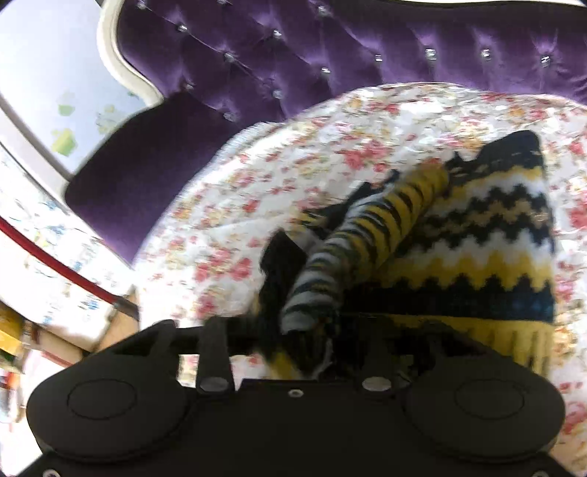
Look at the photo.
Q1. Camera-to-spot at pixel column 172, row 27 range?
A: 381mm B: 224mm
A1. A

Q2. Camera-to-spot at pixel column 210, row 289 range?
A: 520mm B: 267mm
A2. B

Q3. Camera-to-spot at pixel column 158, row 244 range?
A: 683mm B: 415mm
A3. B

